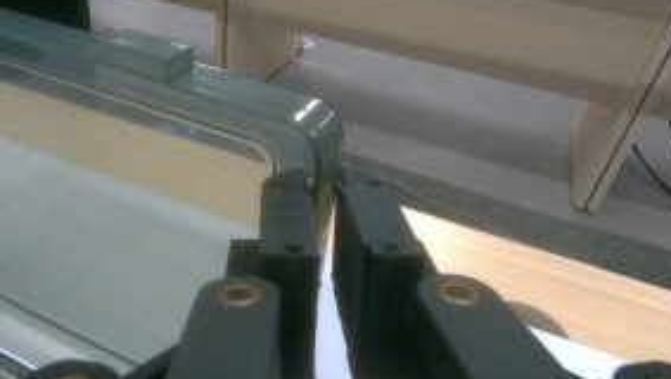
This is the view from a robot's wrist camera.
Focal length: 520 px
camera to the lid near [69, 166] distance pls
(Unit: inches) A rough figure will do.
About 7 in from the camera.
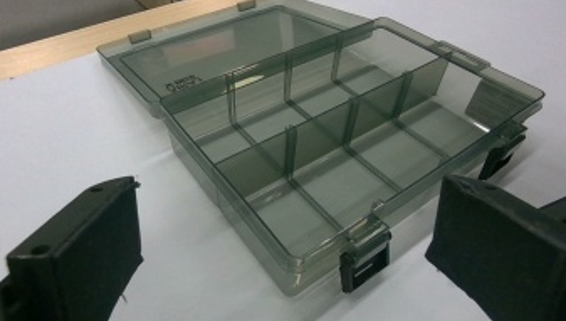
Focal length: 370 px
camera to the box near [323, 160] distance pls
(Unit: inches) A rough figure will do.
About 9 in from the camera.
